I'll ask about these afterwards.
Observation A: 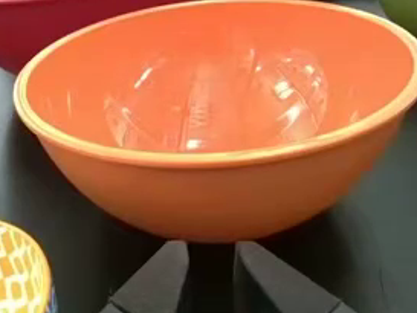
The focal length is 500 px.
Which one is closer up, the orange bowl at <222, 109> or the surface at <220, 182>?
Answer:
The surface at <220, 182>.
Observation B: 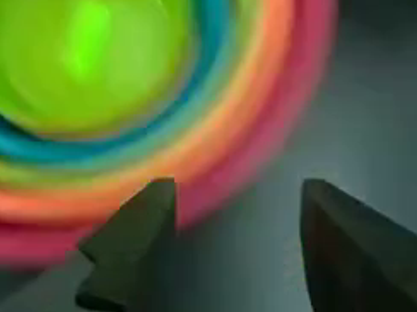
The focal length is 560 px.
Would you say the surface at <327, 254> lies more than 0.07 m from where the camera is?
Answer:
Yes.
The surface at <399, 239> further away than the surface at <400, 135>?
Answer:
No.
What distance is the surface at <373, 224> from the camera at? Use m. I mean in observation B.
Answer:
Around 0.086 m.
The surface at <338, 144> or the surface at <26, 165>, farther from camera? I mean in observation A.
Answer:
The surface at <26, 165>.
